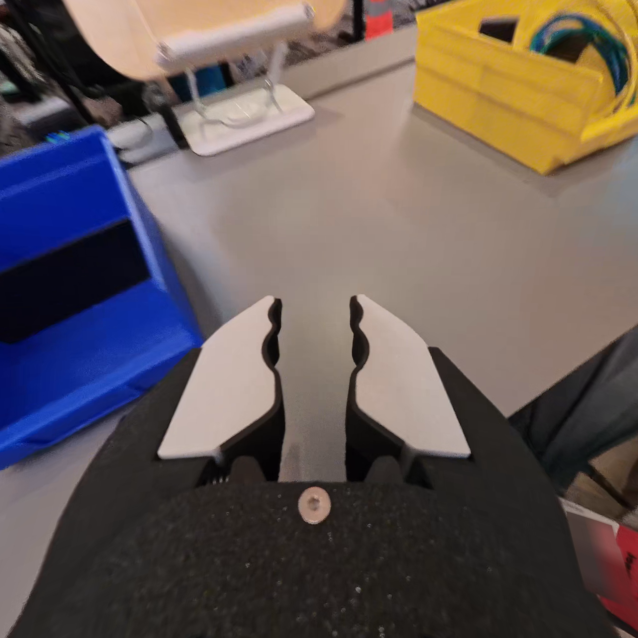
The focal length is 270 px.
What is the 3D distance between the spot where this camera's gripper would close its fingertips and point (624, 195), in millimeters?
417

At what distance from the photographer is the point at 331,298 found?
280mm

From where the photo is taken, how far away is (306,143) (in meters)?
0.433

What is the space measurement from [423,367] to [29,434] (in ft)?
0.874

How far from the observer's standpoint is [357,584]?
0.040 meters

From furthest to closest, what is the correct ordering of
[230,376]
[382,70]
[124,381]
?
[382,70] → [124,381] → [230,376]

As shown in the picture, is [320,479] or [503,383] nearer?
[320,479]

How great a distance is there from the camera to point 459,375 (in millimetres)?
81

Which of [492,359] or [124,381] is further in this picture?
[492,359]

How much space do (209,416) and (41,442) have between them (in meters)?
0.235

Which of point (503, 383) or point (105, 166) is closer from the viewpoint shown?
point (503, 383)

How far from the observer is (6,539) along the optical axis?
0.661 feet

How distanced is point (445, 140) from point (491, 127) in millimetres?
58

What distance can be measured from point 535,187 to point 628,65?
0.224m

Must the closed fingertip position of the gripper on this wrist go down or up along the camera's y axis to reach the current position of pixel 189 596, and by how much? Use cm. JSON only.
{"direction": "down", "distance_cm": 5.1}

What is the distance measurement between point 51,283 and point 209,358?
0.289 m

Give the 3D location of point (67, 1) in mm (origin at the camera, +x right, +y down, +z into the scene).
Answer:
(-273, -345, 291)

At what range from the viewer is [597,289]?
10.09 inches

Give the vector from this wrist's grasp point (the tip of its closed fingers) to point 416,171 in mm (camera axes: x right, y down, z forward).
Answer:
(136, -193, 227)

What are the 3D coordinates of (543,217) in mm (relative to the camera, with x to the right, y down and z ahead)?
(257, -116, 306)

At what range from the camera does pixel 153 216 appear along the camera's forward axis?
1.234 feet

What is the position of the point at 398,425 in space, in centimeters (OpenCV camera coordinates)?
(2.0, 2.7, 6.7)

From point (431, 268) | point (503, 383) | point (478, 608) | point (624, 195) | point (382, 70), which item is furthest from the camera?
point (382, 70)

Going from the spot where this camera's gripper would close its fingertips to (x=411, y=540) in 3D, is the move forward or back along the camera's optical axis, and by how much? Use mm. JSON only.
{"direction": "back", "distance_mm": 98}

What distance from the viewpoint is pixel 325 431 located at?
0.714 feet

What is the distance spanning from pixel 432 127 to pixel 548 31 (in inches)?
6.19

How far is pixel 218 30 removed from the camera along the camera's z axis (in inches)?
12.75
